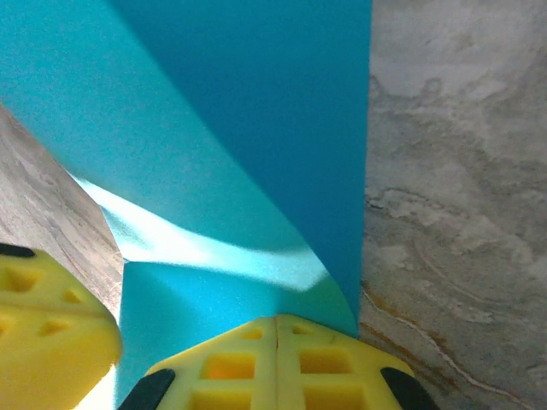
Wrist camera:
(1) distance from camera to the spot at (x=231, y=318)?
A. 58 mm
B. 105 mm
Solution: B.
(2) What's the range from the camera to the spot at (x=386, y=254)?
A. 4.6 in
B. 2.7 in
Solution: B.
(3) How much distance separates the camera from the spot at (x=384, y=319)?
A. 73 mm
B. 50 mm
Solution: A.
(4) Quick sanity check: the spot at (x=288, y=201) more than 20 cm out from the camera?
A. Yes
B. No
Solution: B.
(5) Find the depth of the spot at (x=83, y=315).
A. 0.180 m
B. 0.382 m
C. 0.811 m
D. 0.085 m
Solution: D.
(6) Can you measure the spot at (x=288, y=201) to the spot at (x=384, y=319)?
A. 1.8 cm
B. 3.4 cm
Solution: B.
